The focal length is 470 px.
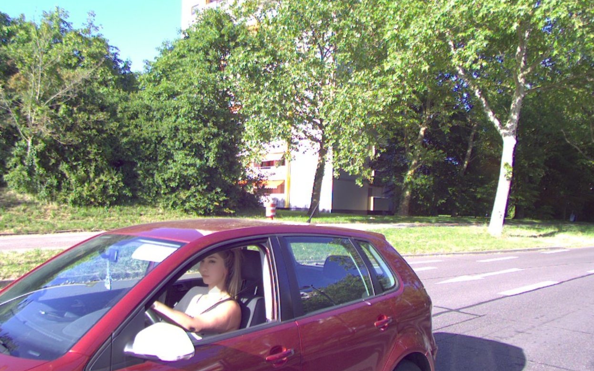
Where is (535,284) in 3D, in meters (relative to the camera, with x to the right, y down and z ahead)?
(5.00, 2.05, 10.80)

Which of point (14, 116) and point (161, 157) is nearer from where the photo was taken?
point (14, 116)

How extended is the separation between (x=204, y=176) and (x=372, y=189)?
110ft

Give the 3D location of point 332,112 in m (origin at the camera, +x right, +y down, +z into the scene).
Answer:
(1.53, -3.13, 22.04)

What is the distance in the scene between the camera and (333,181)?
1807 inches

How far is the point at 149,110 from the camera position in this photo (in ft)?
74.7

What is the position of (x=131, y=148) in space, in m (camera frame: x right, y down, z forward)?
(-7.65, -1.67, 21.23)

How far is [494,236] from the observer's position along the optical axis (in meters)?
22.5

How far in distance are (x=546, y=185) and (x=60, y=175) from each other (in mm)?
47932

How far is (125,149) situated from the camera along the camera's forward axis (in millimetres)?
21026

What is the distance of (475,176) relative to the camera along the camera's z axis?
43.9 meters

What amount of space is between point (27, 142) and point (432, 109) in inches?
1138

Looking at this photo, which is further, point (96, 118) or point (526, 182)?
point (526, 182)

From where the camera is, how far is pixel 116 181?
20.6 m

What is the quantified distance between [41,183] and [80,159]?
1.88 meters

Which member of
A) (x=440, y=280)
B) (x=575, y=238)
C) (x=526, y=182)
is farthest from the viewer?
(x=526, y=182)

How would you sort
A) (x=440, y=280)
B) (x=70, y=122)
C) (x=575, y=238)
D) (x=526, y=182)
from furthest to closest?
(x=526, y=182)
(x=575, y=238)
(x=70, y=122)
(x=440, y=280)

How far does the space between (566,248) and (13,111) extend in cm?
2382

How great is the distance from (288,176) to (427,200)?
1420cm

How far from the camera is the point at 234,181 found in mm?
24187

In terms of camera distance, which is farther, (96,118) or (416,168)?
(416,168)

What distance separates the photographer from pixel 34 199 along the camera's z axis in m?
17.6

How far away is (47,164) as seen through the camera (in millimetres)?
18612
